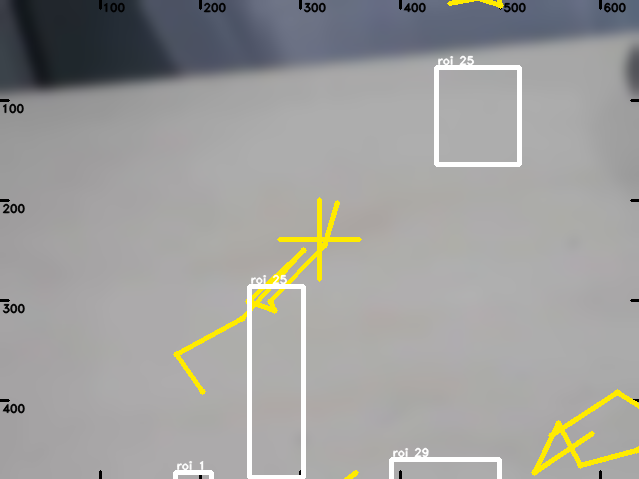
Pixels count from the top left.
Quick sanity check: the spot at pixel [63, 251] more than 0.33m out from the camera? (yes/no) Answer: yes
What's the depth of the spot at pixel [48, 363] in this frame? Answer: The spot at pixel [48, 363] is at a depth of 0.460m.
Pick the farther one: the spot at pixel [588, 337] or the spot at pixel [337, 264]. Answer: Of the spot at pixel [588, 337] and the spot at pixel [337, 264], the one farther from the camera is the spot at pixel [337, 264].
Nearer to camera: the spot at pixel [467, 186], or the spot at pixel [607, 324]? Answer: Comparing the spot at pixel [467, 186] with the spot at pixel [607, 324], the nearer to the camera is the spot at pixel [607, 324].
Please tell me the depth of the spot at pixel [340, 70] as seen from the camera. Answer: The photo places the spot at pixel [340, 70] at a depth of 0.714m.
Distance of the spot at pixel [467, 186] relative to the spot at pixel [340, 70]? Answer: The estimated distance from the spot at pixel [467, 186] to the spot at pixel [340, 70] is 0.191m.
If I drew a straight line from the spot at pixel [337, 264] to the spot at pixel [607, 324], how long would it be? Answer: Measured in 3D, the distance from the spot at pixel [337, 264] to the spot at pixel [607, 324] is 0.131m.
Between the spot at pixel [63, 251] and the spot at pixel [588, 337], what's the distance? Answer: Measured point to point, the spot at pixel [63, 251] and the spot at pixel [588, 337] are 0.266m apart.
